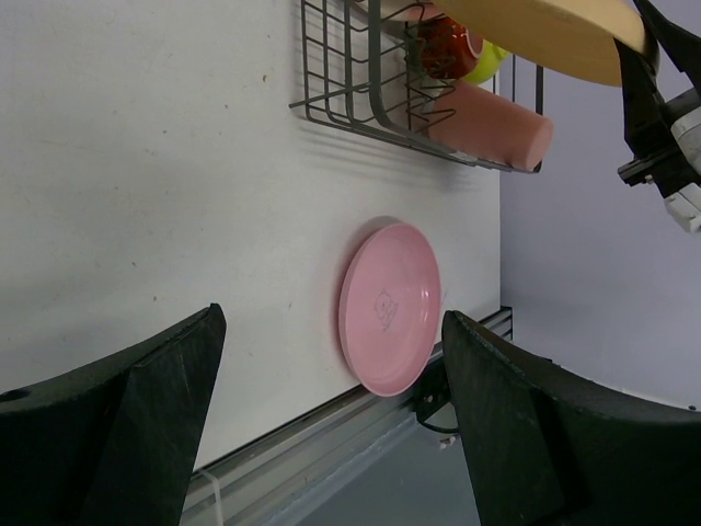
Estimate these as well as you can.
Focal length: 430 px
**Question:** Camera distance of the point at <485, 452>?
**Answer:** 0.103 m

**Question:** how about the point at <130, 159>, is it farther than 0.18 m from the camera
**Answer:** yes

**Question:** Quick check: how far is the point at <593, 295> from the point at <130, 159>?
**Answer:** 0.781 m

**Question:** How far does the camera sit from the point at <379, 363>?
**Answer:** 0.507 m

